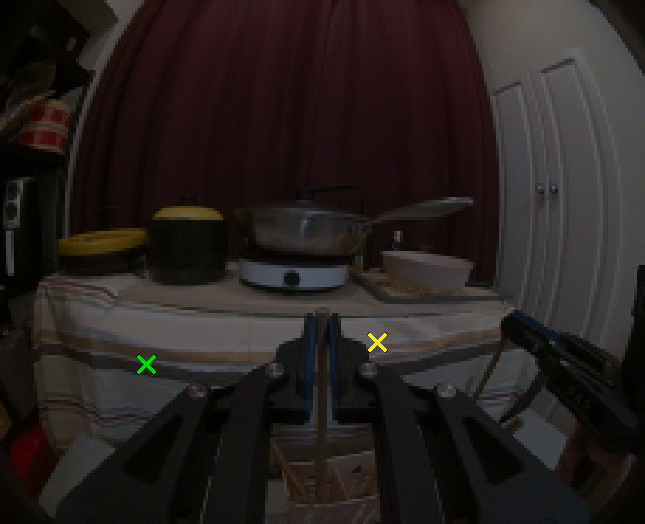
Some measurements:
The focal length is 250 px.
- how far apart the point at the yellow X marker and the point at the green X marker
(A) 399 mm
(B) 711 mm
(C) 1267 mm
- (A) 399 mm
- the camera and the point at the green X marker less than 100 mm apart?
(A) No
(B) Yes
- (A) No
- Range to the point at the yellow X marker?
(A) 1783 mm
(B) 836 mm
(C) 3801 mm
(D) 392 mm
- (D) 392 mm
